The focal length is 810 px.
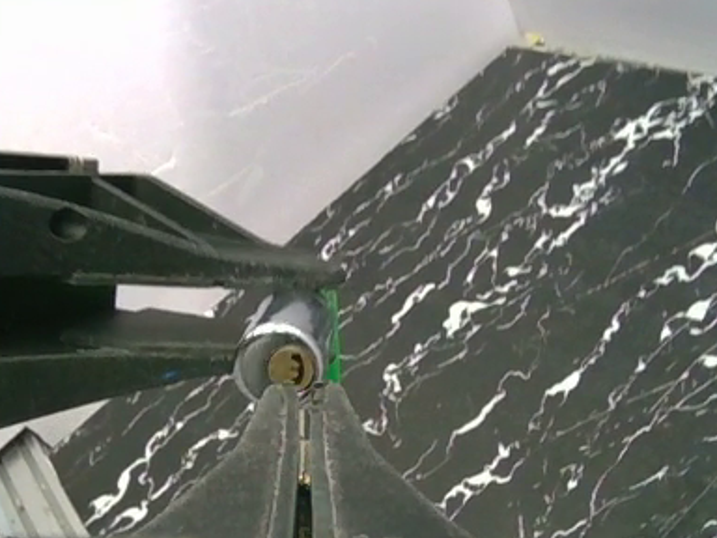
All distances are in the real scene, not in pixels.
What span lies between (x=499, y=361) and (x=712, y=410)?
0.161 m

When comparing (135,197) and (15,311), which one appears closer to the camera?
(15,311)

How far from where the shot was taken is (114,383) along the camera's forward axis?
210mm

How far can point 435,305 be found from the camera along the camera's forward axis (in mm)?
719

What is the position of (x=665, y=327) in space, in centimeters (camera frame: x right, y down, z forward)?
(22.4, 4.3, 60.2)

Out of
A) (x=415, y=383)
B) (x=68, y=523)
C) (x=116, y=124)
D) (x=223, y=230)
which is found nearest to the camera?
(x=223, y=230)

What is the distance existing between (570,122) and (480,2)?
23.1cm

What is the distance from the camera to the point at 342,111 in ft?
2.997

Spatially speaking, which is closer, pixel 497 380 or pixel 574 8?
pixel 497 380

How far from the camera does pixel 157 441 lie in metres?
0.739

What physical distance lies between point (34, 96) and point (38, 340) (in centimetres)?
58.7

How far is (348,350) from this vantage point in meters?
0.723

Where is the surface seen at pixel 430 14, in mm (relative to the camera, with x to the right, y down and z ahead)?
(80, -290, 939)

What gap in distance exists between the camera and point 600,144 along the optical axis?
784mm

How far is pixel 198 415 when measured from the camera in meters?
0.742

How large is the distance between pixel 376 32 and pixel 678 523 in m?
0.611

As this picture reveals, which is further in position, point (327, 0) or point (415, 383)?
point (327, 0)

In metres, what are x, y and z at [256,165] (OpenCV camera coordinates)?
(-0.111, -0.111, 0.876)

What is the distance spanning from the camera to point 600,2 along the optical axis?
2.882 feet

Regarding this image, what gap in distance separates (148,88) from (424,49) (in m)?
0.336

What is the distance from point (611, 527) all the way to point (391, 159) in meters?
0.514

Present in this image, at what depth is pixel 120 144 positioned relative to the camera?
78.4cm

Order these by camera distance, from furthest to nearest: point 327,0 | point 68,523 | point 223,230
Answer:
point 327,0 > point 68,523 > point 223,230
